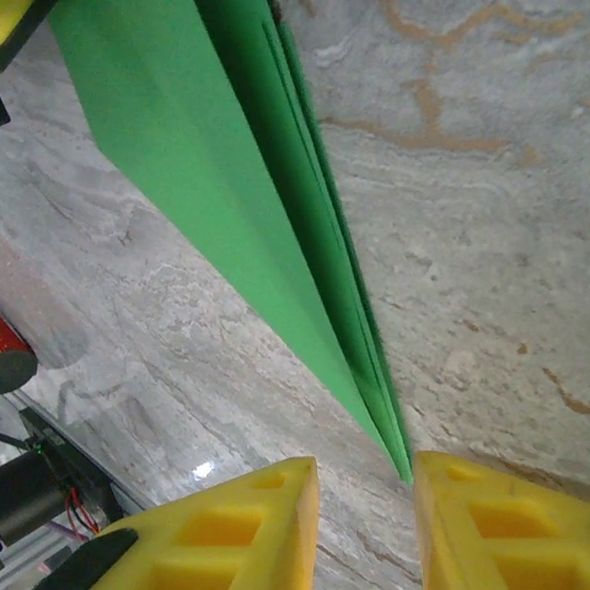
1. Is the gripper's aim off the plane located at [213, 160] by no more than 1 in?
no
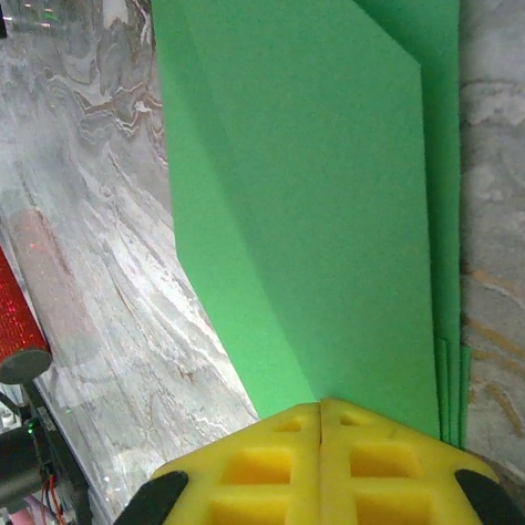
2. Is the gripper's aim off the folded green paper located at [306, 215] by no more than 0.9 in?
no
